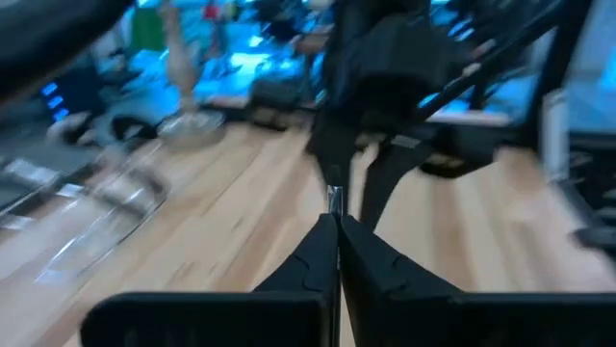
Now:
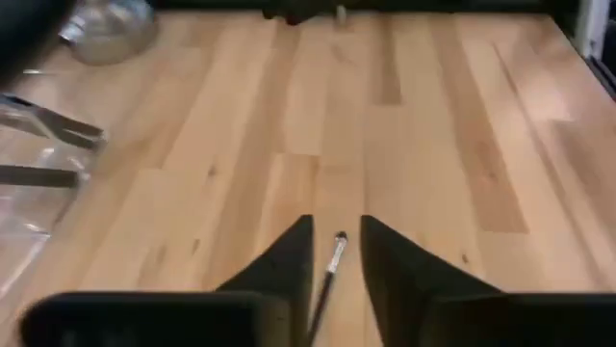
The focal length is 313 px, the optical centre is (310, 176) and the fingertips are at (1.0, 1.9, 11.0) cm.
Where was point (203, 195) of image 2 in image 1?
[227, 237]
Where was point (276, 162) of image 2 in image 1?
[287, 222]
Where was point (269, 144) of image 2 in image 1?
[284, 211]
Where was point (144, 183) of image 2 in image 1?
[188, 225]
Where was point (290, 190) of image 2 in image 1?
[292, 241]
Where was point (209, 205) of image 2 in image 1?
[229, 245]
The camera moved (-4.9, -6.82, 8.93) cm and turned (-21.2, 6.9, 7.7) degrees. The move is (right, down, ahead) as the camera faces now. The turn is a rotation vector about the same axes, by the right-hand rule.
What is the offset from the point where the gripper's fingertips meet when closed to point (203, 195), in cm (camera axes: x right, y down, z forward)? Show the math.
In image 1: (227, 237)
Lens distortion: small
Without the rotation = (227, 237) rotated by (21.2, -6.9, -7.7) degrees = (187, 134)
Disparity in y = 134 - 195 = -61 px
Pixels from centre = 134 - 176 = -42 px
Depth = (focal length × move down - pixels from centre × move ahead) / disparity = (313 × (-6.82) - (-42) × 8.93) / (-61) = (-2134.66 - (-375.06)) / (-61) = -1759.6 / (-61) = 28.8 cm
Right of the camera = (x - centre x) × depth / focal length = (203 - 310) × 28.8 / 313 = -9.8 cm
Down from the camera = (y - centre y) × depth / focal length = (195 - 176) × 28.8 / 313 = 1.7 cm
Offset = (right, down, depth) - fingertips = (-9.8, 1.7, 28.8) - (1.0, 1.9, 11.0) = (-10.8, -0.2, 17.8) cm
Between the fingers? no
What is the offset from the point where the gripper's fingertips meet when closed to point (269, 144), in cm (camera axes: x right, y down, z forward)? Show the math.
In image 1: (284, 211)
Lens distortion: small
Without the rotation = (284, 211) rotated by (21.2, -6.9, -7.7) degrees = (241, 99)
Disparity in y = 99 - 144 = -45 px
Pixels from centre = 99 - 176 = -77 px
Depth = (focal length × move down - pixels from centre × move ahead) / disparity = (313 × (-6.82) - (-77) × 8.93) / (-45) = (-2134.66 - (-687.61)) / (-45) = -1447.05 / (-45) = 32.2 cm
Right of the camera = (x - centre x) × depth / focal length = (269 - 310) × 32.2 / 313 = -4.2 cm
Down from the camera = (y - centre y) × depth / focal length = (144 - 176) × 32.2 / 313 = -3.3 cm
Offset = (right, down, depth) - fingertips = (-4.2, -3.3, 32.2) - (1.0, 1.9, 11.0) = (-5.2, -5.2, 21.2) cm
Between the fingers? no
